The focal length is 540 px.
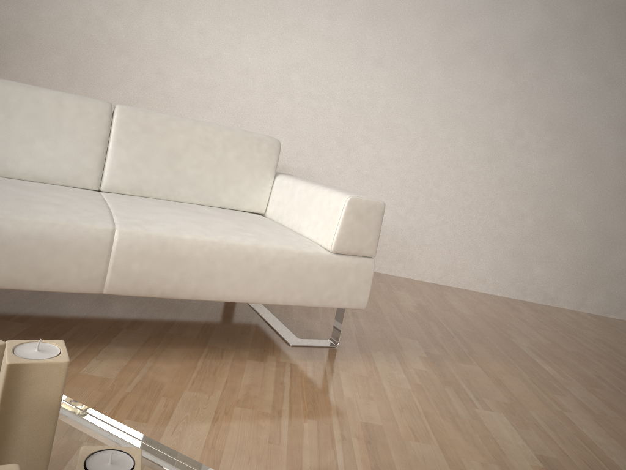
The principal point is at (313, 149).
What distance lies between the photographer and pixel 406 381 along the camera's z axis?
180 cm

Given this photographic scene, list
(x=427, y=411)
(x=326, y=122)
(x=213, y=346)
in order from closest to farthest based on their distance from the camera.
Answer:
1. (x=427, y=411)
2. (x=213, y=346)
3. (x=326, y=122)

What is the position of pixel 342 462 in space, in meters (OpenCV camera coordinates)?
(0.07, 0.72, 1.24)

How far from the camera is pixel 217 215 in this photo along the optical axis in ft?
6.45

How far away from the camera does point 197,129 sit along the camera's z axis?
2.25m

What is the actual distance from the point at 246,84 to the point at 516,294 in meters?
2.34

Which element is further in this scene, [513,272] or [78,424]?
[513,272]

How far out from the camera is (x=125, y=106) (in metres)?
2.15

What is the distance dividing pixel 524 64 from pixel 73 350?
128 inches

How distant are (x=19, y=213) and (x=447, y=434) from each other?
1307mm

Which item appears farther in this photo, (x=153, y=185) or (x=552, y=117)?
(x=552, y=117)

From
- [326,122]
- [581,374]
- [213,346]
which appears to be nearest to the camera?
[213,346]

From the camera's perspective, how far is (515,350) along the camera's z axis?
2.42 metres

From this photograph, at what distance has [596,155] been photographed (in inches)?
145

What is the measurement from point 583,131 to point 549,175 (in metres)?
0.38

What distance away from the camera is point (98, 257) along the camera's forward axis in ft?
4.84

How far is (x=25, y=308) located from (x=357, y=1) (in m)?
2.74

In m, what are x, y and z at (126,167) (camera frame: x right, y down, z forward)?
(-0.72, 0.07, 2.08)

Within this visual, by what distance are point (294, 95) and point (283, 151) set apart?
386 mm

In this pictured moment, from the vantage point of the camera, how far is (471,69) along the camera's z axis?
12.1ft

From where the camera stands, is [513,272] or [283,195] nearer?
[283,195]

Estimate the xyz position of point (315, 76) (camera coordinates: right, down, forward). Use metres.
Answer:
(0.02, -0.50, 3.65)

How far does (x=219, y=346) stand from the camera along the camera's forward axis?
5.87 ft
